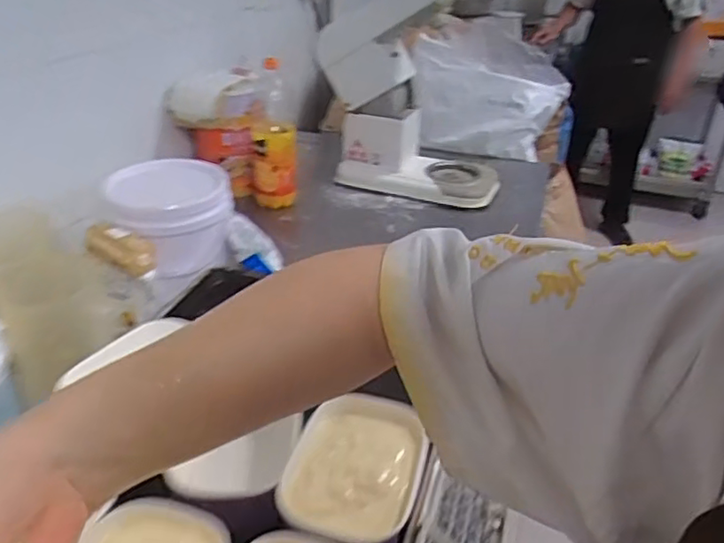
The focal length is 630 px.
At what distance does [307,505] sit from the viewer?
54.0 centimetres

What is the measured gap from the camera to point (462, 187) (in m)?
1.499

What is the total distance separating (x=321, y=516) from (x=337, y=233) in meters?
0.899

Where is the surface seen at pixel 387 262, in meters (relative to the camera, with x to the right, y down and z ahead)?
(0.015, -0.005, 0.361)

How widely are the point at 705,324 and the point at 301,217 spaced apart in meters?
1.237

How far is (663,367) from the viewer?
250 millimetres

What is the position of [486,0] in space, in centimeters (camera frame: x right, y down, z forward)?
(49.5, -108.2, 248.4)

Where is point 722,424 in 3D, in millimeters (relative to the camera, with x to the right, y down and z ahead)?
(134, 57, 232)

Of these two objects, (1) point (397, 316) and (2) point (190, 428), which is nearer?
(2) point (190, 428)

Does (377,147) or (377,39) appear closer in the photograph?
(377,39)

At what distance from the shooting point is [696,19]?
2365 millimetres

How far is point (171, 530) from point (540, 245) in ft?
1.278

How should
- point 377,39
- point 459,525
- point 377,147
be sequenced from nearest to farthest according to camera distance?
1. point 459,525
2. point 377,39
3. point 377,147

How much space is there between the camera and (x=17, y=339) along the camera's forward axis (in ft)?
2.618

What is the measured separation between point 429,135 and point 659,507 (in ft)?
4.905

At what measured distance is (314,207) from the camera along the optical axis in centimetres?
147.3

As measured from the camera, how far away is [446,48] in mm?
1639

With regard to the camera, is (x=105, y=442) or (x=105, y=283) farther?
(x=105, y=283)

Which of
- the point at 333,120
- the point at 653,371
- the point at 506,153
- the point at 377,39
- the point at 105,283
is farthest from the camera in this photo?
the point at 333,120

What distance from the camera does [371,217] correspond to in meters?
1.442

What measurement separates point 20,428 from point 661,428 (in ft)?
0.879

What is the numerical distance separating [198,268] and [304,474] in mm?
595

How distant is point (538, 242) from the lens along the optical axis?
0.332m
